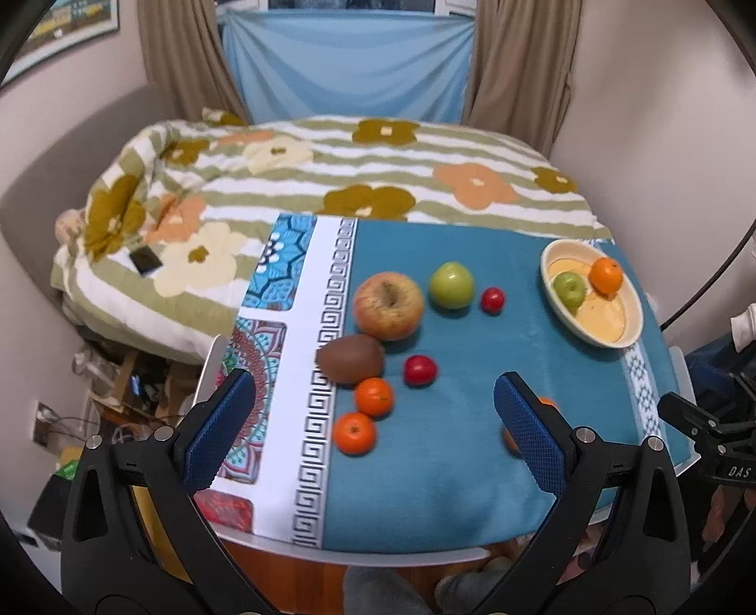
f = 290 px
Operator: Locate the green apple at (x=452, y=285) in 3D relative to the camera. Output x, y, z in cm, where the axes are x right, y up, z backward.
Robot: (8.3, 0.6, -30.8)
